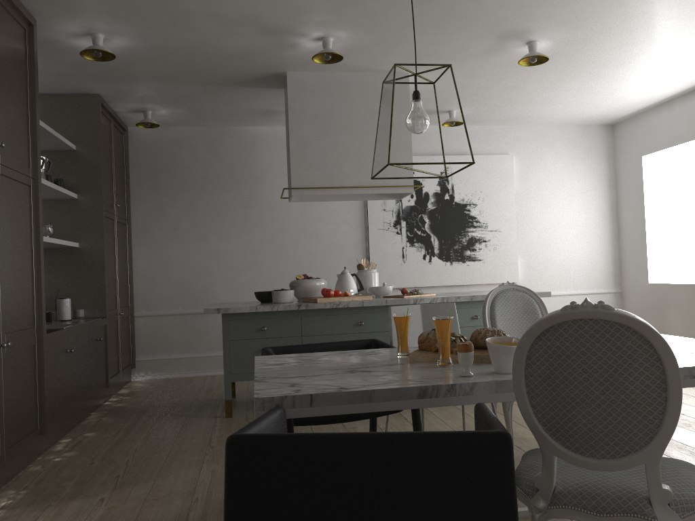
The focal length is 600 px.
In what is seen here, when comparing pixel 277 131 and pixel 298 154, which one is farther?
pixel 277 131

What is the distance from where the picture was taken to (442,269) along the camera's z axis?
19.8ft

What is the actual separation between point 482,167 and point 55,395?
4.43 meters

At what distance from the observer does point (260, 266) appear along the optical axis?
582 centimetres

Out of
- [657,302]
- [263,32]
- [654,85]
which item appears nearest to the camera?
[263,32]

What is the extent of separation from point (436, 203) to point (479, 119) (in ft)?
3.02

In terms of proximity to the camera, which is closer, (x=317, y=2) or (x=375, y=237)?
(x=317, y=2)

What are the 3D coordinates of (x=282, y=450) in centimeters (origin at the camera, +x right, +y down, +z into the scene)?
(-13, 38, 119)

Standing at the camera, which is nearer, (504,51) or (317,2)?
(317,2)

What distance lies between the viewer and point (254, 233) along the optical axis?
5820mm

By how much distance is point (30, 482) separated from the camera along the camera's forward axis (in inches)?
110

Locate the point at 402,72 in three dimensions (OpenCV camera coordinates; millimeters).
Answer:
(403, -1388, 4435)

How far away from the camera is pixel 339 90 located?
172 inches

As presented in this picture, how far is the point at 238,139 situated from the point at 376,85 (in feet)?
6.24

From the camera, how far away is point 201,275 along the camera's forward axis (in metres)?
5.73

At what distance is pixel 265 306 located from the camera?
3885 mm

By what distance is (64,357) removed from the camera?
3.60m

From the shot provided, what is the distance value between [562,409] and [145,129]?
17.0ft

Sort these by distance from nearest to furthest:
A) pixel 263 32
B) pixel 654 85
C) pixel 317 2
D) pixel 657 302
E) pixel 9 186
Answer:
1. pixel 9 186
2. pixel 317 2
3. pixel 263 32
4. pixel 654 85
5. pixel 657 302

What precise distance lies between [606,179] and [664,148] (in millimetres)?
816

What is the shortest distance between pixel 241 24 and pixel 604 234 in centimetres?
454

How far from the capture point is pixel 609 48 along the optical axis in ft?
13.5

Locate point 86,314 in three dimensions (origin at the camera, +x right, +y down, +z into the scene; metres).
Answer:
(-1.98, 0.41, 4.57)
